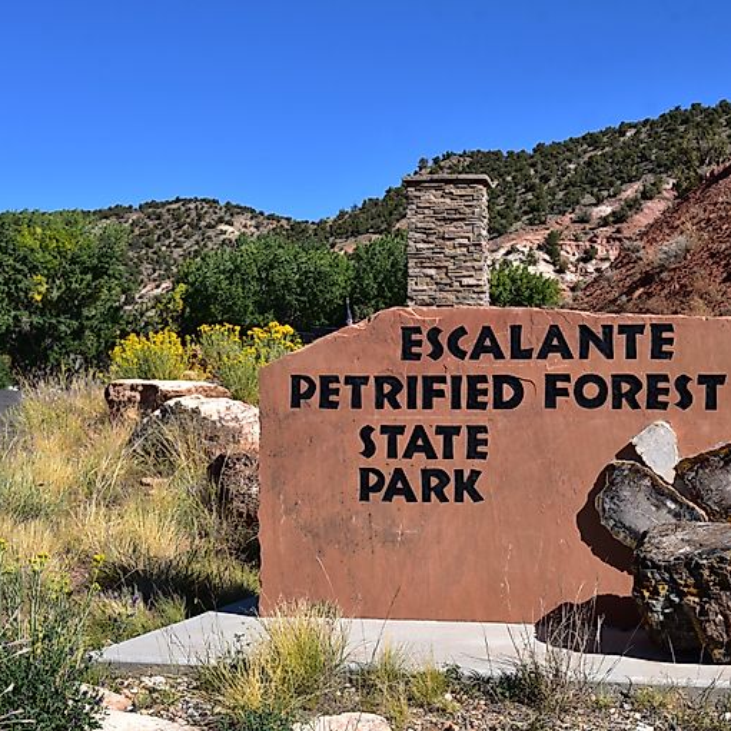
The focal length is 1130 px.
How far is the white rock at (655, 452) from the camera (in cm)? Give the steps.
Endpoints: (636, 434), (672, 483)
Real size ≈ 31.5 cm
Size in pixels = √((672 − 636)² + (483 − 434)²) = 61 px
Depth = focal length × real size ÷ size in pixels = 1130 × 31.5 ÷ 61 = 583.5 cm
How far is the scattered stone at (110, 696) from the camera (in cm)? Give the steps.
Endpoints: (81, 690), (132, 707)
Real size ≈ 22.9 cm
Size in pixels = √((132 − 81)² + (707 − 690)²) = 54 px
Depth = focal length × real size ÷ size in pixels = 1130 × 22.9 ÷ 54 = 479.2 cm
